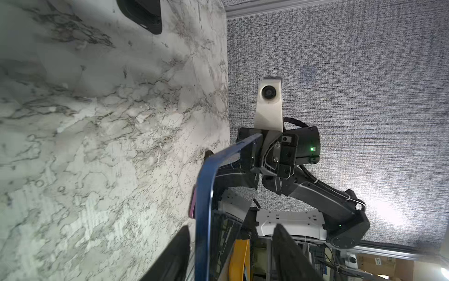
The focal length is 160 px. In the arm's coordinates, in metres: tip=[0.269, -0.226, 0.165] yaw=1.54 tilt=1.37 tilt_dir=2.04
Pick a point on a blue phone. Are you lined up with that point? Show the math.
Blue phone: pixel (203, 206)
Where the gripper would land if lowered straight down: (41, 212)
Error right in the picture ~ -0.031 m, after correcting for the viewing angle (in raw pixels, the point is right of the landing spot)
Error up in the picture ~ 0.025 m
Picture right, in the arm's axes = (cos(yaw), sin(yaw)) = (cos(1.54), sin(1.54)) = (0.031, 1.000)
Picture up, in the arm's axes = (-sin(yaw), cos(yaw)) = (-1.000, 0.031)
Move = error right * picture right + error up * picture up = -0.031 * (0.031, 1.000) + 0.025 * (-1.000, 0.031) = (-0.026, -0.030) m
Goal = tip + move = (0.269, -0.226) + (-0.026, -0.030) = (0.243, -0.256) m
Length of the move = sqrt((-0.026)**2 + (-0.030)**2) = 0.040 m
Lined up (within 0.02 m)? 0.040 >= 0.02, so no
